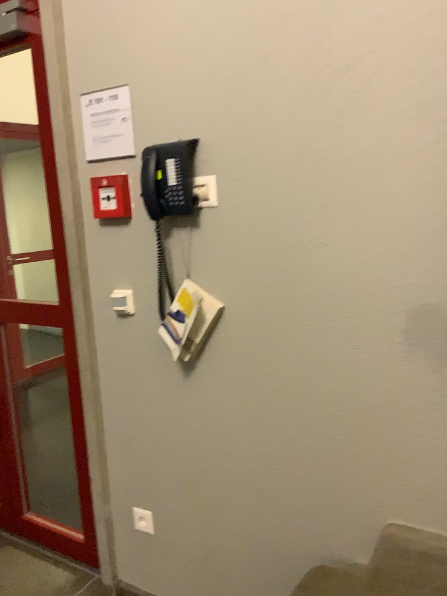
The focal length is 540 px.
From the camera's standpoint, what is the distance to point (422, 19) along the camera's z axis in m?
1.17

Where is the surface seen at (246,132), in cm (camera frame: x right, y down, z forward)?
(6, -45, 146)

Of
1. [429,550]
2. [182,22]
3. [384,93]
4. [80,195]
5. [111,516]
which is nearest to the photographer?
[384,93]

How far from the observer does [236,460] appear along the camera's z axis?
66.0 inches

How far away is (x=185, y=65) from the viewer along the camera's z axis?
4.99 ft

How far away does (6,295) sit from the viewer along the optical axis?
2.32 meters

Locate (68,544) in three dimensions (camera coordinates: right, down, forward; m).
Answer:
(-0.66, 1.04, 2.29)

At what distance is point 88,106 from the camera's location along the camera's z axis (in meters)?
1.74

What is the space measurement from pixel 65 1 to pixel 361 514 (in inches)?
70.3

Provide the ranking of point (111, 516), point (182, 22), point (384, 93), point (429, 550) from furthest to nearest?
point (111, 516)
point (182, 22)
point (429, 550)
point (384, 93)

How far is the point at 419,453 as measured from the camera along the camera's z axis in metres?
1.36

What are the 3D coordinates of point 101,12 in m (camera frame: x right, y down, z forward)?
(-0.38, -0.88, 1.64)

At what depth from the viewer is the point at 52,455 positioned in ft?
7.82

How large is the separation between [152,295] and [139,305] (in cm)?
7

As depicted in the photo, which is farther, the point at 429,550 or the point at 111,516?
the point at 111,516

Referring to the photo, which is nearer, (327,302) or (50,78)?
(327,302)

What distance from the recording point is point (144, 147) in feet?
5.36

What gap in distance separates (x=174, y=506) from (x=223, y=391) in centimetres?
50

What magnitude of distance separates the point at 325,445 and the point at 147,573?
955 mm

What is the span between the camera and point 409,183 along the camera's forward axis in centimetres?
125

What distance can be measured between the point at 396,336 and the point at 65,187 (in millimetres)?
1187

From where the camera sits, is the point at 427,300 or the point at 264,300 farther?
the point at 264,300

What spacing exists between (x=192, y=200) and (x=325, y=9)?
1.97ft
